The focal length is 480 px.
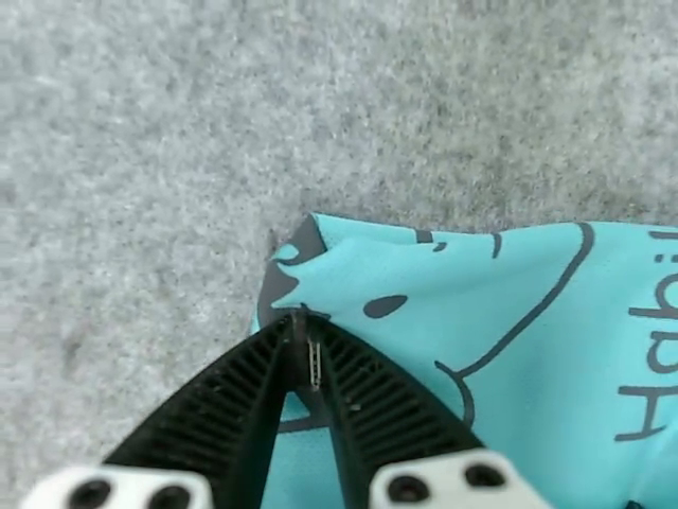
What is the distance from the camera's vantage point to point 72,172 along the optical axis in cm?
11.6

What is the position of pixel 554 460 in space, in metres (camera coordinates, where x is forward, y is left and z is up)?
(0.133, -0.063, -0.059)

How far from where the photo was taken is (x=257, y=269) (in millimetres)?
125

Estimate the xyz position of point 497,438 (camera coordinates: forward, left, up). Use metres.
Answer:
(0.131, -0.046, -0.052)

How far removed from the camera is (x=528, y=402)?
5.19 inches

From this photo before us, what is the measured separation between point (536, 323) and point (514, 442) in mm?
33

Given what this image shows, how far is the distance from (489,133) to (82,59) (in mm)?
103

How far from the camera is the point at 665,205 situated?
0.139 metres

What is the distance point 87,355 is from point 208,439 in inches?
2.14

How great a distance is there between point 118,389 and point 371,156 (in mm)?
88

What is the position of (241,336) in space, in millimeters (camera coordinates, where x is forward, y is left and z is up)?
(127, 23, -23)

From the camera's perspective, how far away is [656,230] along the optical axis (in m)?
0.129

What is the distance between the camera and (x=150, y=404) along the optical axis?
0.411 feet

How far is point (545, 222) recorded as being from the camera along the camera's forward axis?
134mm

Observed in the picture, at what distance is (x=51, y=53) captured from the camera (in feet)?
0.368

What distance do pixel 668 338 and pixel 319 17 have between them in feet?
0.412

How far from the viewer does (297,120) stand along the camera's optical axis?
0.121 meters

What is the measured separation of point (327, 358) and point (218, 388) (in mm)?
25
